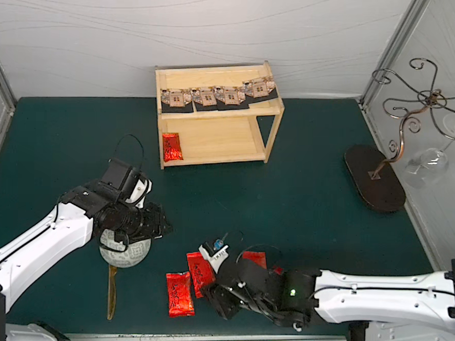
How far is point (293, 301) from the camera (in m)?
0.58
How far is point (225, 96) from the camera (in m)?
0.95
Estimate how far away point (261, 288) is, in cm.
60.9
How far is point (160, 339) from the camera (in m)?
0.81
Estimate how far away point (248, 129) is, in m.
1.15
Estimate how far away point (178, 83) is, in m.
0.99
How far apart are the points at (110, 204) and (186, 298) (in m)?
0.34
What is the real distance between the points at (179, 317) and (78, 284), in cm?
24.1
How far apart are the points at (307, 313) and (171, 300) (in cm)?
33.9
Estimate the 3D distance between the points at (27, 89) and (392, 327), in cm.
114.3
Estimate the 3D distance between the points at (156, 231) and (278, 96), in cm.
45.1
